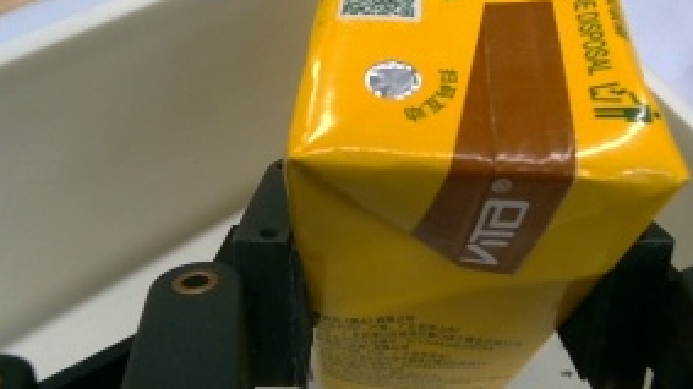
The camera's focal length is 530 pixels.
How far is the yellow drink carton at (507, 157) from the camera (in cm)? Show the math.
True size: about 4.4 cm
Edges: (287, 157), (679, 157)
Apparent size = 679 - 287 = 392 px
Distance = focal length * true size / apparent size = 530 * 4.4 / 392 = 5.9 cm
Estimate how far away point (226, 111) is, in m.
0.135
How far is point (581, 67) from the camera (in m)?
0.066
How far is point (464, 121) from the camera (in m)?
0.061
